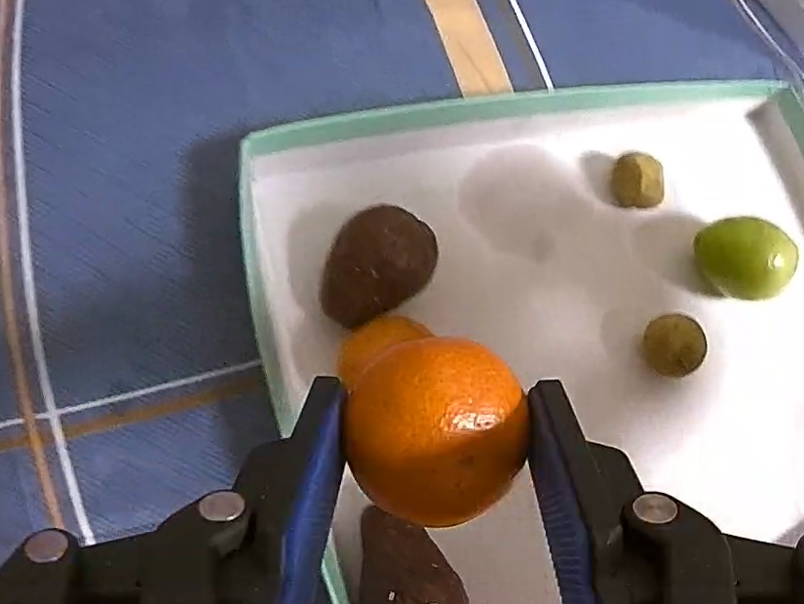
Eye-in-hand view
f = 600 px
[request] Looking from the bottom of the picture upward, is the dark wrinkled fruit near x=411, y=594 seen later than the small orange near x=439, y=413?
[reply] no
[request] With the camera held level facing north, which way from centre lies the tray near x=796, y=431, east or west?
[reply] east
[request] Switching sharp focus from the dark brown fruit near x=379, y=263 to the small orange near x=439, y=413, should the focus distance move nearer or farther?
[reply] nearer
